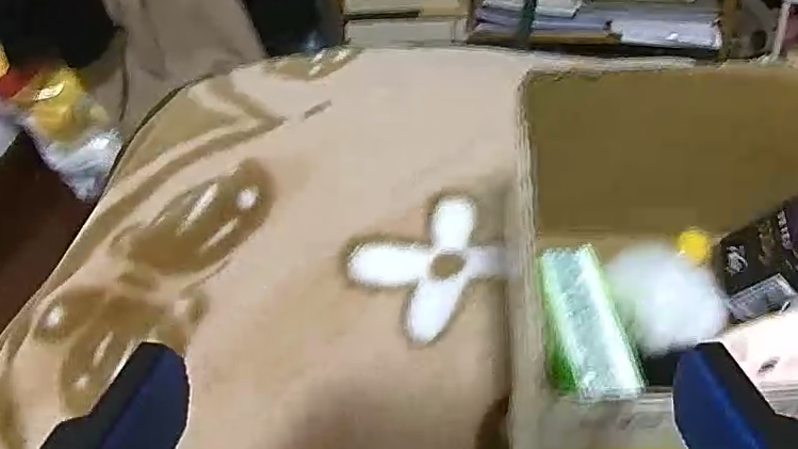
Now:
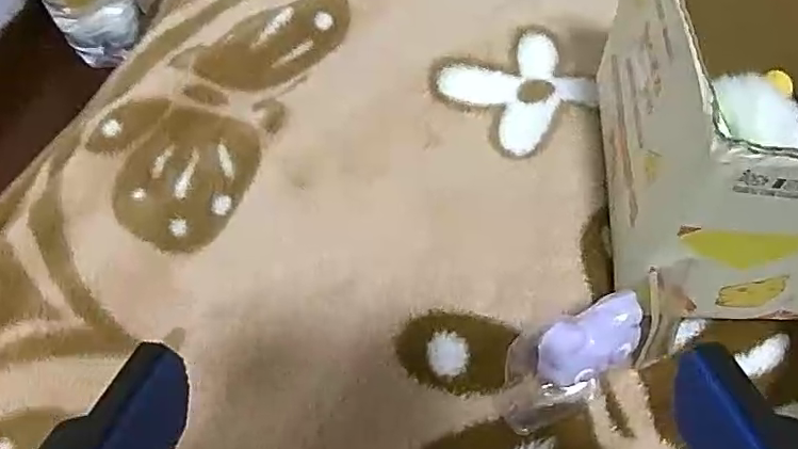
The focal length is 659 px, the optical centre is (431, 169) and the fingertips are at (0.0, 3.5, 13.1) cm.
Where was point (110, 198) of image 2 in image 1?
[56, 386]
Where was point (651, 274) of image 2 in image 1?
out of view
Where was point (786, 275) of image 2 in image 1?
out of view
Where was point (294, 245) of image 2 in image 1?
[209, 442]
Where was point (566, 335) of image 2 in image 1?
out of view
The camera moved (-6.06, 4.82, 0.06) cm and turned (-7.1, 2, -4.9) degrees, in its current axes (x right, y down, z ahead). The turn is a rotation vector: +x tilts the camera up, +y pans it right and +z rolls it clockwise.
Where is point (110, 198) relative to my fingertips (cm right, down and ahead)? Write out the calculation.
Same point in image 1: (56, 386)
Lens distortion: too large to triangulate
Depth by eye ≈ 30.8 cm
Right of the camera ≈ -16.4 cm
Down from the camera ≈ 1.5 cm
From the fingertips = (right, down, depth) − fingertips = (-16.4, 1.5, 30.8) − (0.0, 3.5, 13.1) = (-16.4, -2.0, 17.7) cm
Is that point where the fingertips would close? no
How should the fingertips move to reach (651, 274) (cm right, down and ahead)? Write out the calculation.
Same point in image 1: out of view, so can't triangulate
Depth by eye ≈ 22.1 cm
Right of the camera ≈ 7.8 cm
Down from the camera ≈ 3.7 cm
From the fingertips = (right, down, depth) − fingertips = (7.8, 3.7, 22.1) − (0.0, 3.5, 13.1) = (7.8, 0.2, 9.0) cm
Is that point where the fingertips would close? no
